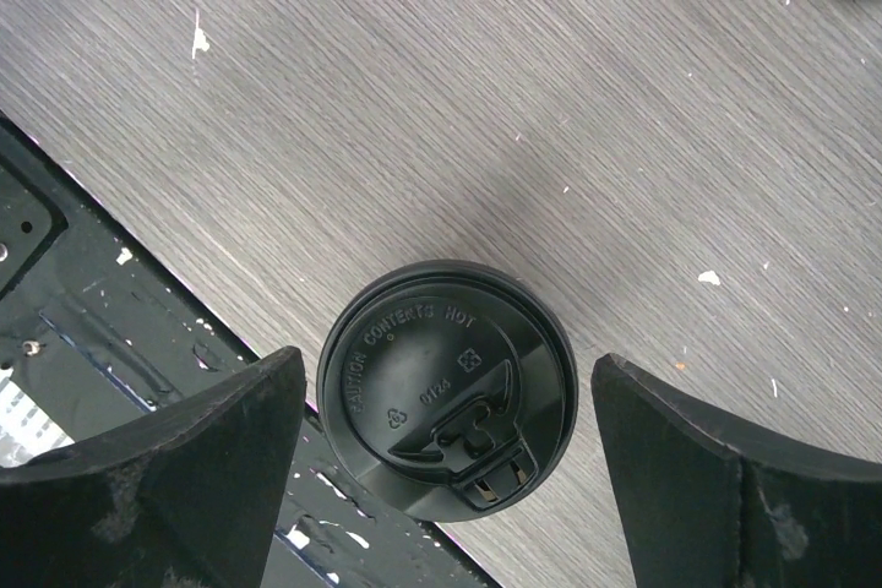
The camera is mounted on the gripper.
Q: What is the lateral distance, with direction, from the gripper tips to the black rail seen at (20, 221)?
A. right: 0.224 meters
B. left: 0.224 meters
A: B.
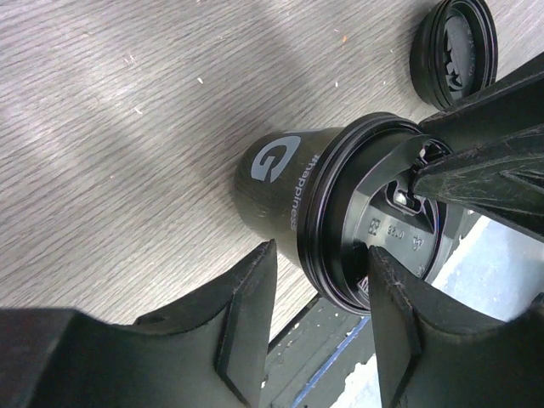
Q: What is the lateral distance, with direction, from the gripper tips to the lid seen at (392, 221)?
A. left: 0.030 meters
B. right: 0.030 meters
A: B.
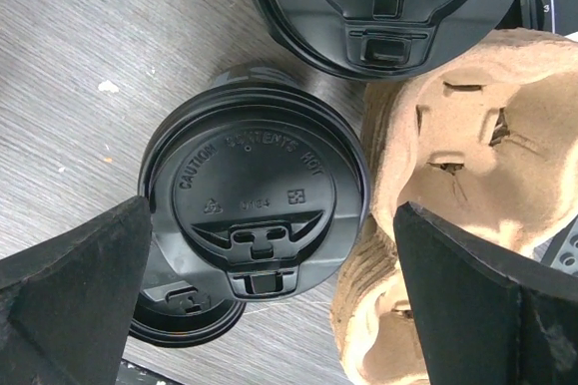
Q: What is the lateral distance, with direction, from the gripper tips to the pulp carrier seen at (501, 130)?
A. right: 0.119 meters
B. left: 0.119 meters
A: A.
